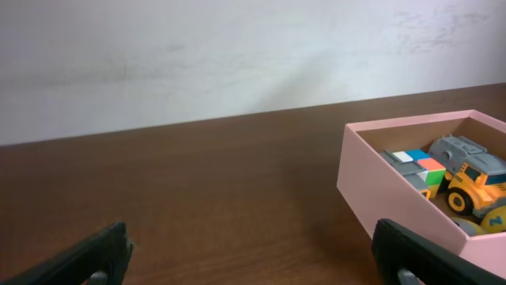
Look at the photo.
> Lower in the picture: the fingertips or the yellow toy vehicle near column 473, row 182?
the fingertips
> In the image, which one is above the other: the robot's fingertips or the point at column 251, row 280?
the robot's fingertips
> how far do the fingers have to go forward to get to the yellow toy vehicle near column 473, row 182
180 mm
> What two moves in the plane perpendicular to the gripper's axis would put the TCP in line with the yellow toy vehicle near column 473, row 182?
right 261 mm; down 102 mm
